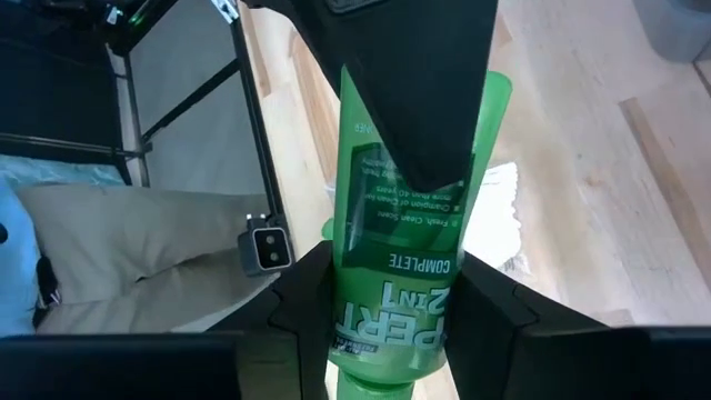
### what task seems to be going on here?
gripping a shampoo bottle

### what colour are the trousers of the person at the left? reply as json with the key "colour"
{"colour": "beige"}

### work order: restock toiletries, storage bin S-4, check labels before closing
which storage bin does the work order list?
bin S-4

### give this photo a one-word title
grasp

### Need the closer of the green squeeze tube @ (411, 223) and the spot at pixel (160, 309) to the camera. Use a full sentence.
Of the green squeeze tube @ (411, 223) and the spot at pixel (160, 309), the one in front from the camera's view is the green squeeze tube @ (411, 223).

